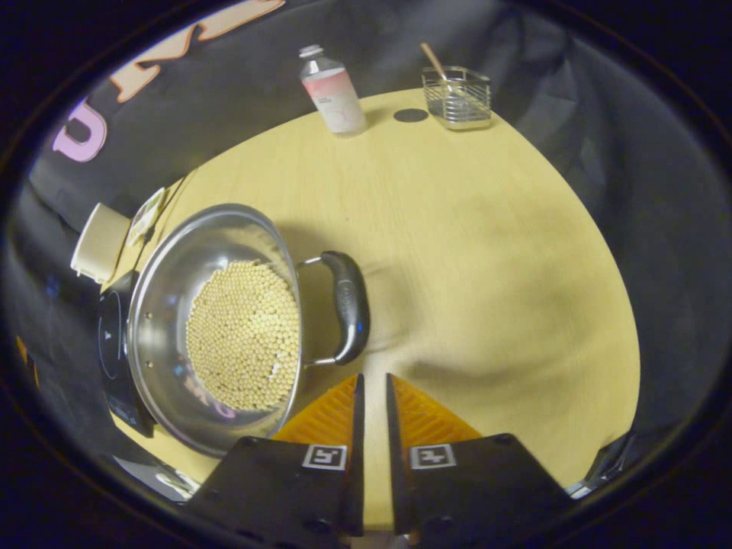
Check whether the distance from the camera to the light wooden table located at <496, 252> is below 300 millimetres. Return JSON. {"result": true}
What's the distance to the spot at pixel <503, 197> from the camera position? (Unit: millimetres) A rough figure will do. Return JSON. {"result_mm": 212}
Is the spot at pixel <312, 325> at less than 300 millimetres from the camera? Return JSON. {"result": true}
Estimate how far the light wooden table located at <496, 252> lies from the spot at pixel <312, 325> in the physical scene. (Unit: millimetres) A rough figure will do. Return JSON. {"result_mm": 181}
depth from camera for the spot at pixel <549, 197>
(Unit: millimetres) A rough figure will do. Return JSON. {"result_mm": 197}
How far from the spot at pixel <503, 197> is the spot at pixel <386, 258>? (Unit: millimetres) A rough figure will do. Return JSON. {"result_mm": 143}
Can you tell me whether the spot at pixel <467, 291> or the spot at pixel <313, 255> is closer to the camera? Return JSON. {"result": "spot at pixel <467, 291>"}
